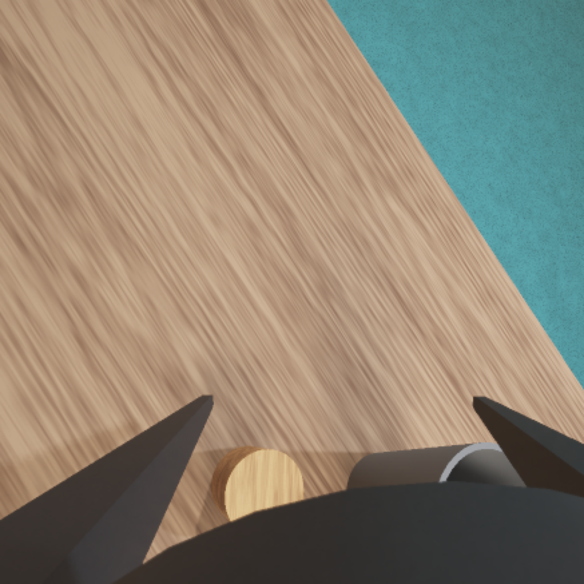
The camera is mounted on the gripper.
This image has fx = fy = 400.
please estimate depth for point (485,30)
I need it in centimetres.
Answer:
approximately 166.4cm
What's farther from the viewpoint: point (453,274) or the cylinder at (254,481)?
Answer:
point (453,274)
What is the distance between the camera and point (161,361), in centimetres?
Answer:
approximately 24.8cm
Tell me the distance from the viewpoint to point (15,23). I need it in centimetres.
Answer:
approximately 28.1cm
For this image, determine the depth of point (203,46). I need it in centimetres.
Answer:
approximately 32.9cm
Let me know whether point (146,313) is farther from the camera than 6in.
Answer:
yep
